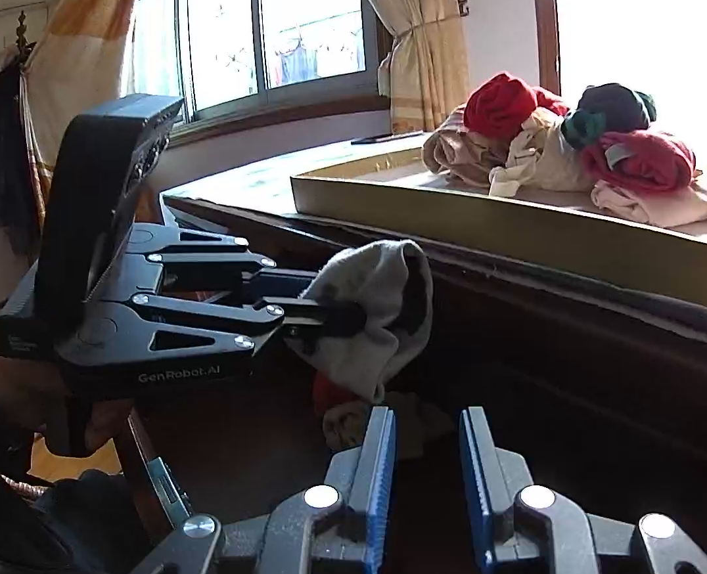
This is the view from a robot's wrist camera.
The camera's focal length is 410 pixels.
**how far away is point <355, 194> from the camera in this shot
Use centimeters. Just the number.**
28.6

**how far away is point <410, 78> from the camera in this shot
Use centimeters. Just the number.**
128.9

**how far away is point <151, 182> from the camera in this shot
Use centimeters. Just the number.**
227.6

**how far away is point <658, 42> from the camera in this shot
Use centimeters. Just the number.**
98.3

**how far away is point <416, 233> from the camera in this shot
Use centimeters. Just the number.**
25.5

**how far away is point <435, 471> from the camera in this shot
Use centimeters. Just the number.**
26.1

